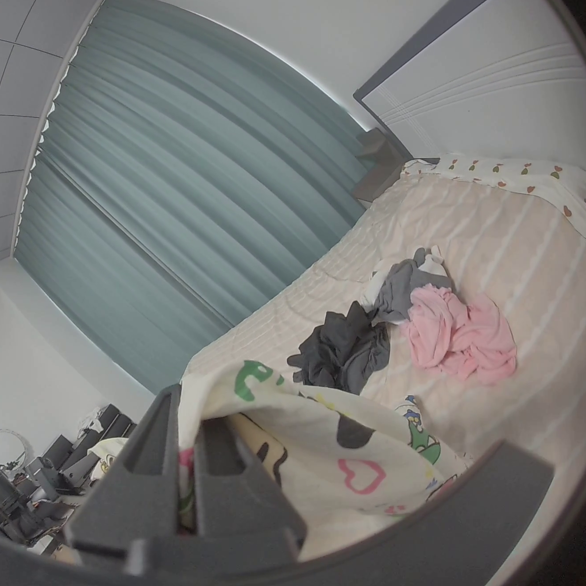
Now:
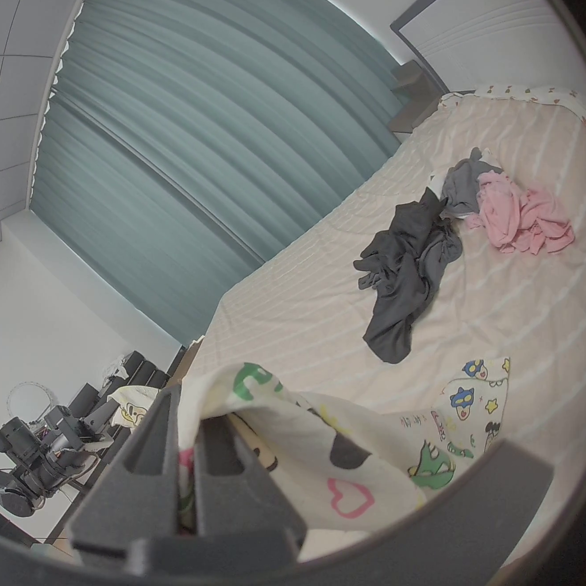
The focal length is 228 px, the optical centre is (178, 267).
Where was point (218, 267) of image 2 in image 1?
[190, 327]
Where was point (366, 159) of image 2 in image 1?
[329, 228]
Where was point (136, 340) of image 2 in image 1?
[112, 393]
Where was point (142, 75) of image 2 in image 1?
[118, 144]
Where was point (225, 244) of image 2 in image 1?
[194, 307]
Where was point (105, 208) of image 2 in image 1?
[83, 265]
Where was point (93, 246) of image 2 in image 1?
[72, 299]
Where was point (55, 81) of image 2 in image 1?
[41, 140]
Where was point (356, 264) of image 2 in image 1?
[291, 359]
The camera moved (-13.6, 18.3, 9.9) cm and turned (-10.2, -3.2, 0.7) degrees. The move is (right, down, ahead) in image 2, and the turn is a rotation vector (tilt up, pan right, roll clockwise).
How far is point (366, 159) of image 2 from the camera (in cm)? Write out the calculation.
In image 1: (329, 228)
Lens distortion: too large to triangulate
Depth by eye ~ 110.6 cm
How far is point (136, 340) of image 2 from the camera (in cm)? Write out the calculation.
In image 1: (112, 393)
Lens distortion: too large to triangulate
Depth by eye ~ 270.2 cm
